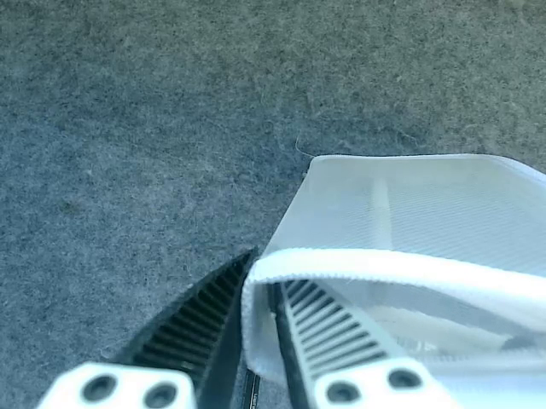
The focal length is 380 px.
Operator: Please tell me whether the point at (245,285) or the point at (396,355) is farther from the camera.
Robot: The point at (245,285).
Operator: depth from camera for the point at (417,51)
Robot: 30.1 cm.
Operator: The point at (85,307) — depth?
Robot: 26.8 cm.
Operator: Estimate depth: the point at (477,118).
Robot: 29.7 cm.
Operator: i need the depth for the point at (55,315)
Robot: 26.7 cm.
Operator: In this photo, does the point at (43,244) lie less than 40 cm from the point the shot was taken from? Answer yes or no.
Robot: Yes.
